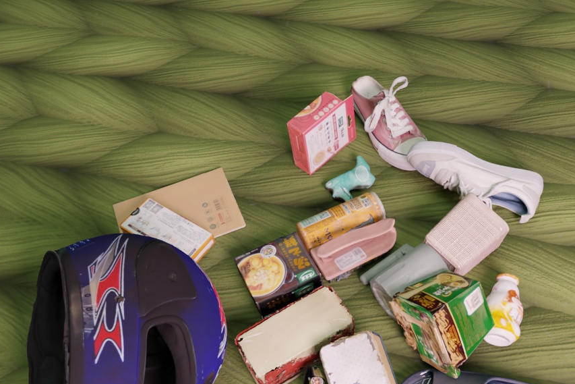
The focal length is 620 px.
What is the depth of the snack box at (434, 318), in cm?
89.2
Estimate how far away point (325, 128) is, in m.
1.109
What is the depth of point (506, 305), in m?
0.916
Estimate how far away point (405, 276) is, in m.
0.943
